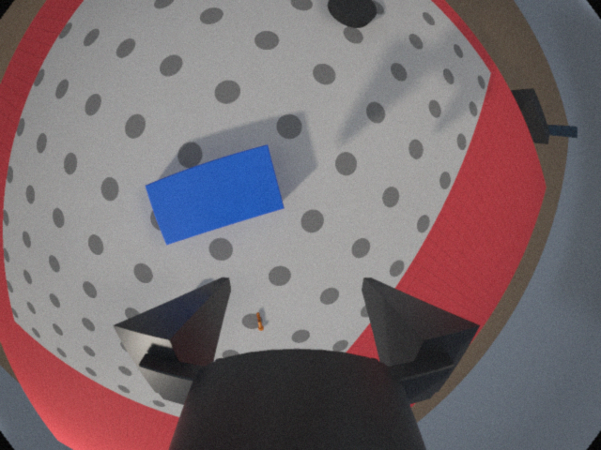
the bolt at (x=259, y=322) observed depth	185 mm.
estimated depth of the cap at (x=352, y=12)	121 mm.
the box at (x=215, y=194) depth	134 mm.
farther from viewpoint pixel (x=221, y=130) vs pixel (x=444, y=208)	Pixel (x=444, y=208).
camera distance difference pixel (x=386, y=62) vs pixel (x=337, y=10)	31 mm.
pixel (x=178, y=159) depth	140 mm.
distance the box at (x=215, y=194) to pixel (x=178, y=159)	43 mm.
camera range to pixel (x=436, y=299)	243 mm.
